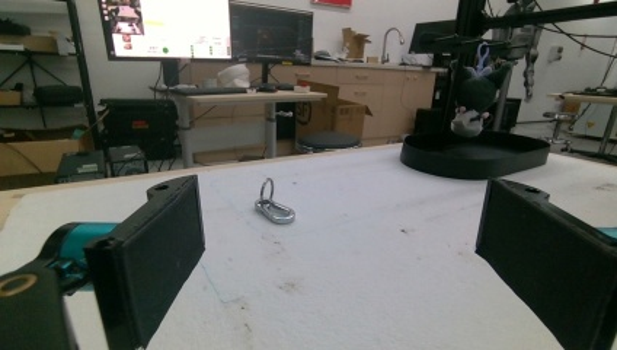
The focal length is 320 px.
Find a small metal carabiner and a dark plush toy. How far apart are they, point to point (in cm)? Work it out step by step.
Small metal carabiner: at (280, 213), depth ≈ 30.5 cm
Dark plush toy: at (479, 88), depth ≈ 53.3 cm
Difference in the image plane ≈ 36.7 cm
Depth difference = 53.3 - 30.5 = 22.8 cm
Distance = sqrt(difference in the image plane^2 + depth difference^2) = sqrt(36.7^2 + 22.8^2) = 43.2 cm
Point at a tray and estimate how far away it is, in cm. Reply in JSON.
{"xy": [489, 164], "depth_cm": 42.7}
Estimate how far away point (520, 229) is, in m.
0.073
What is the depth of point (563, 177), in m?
0.461
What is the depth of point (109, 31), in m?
1.369
